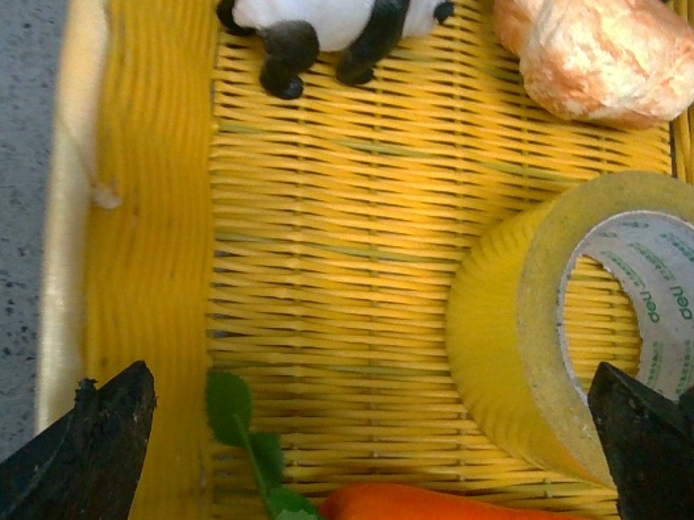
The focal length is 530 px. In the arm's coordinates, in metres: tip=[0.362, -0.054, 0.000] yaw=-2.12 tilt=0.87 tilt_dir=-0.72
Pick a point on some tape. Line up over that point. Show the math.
Tape: at (665, 238)
Spot straight below the gripper: (292, 417)
Gap right in the picture ≈ 0.132 m
Gap up in the picture ≈ 0.066 m
Picture right, in the arm's axes = (cos(yaw), sin(yaw)) = (cos(-2.12), sin(-2.12)) = (-0.522, -0.853)
Picture up, in the arm's axes = (-sin(yaw), cos(yaw)) = (0.853, -0.522)
Move = gap right × picture right + gap up × picture up = 0.132 × (-0.522, -0.853) + 0.066 × (0.853, -0.522) = (-0.013, -0.147) m
Goal = tip + move = (0.362, -0.054) + (-0.013, -0.147) = (0.349, -0.201) m
Length of the move = √((-0.013)² + (-0.147)²) = 0.148 m
Already lined up (within 0.02 m)? 0.148 ≥ 0.02, so no
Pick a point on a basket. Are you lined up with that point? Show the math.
Basket: at (241, 231)
Spot straight below the gripper: (292, 417)
Gap right in the picture ≈ -0.022 m
Gap up in the picture ≈ 0.067 m
Picture right, in the arm's axes = (cos(yaw), sin(yaw)) = (cos(-2.12), sin(-2.12)) = (-0.522, -0.853)
Picture up, in the arm's axes = (-sin(yaw), cos(yaw)) = (0.853, -0.522)
Move = gap right × picture right + gap up × picture up = -0.022 × (-0.522, -0.853) + 0.067 × (0.853, -0.522) = (0.069, -0.016) m
Goal = tip + move = (0.362, -0.054) + (0.069, -0.016) = (0.431, -0.070) m
Length of the move = √(0.069² + (-0.016)²) = 0.071 m
Lined up (within 0.02 m)? 0.071 ≥ 0.02, so no
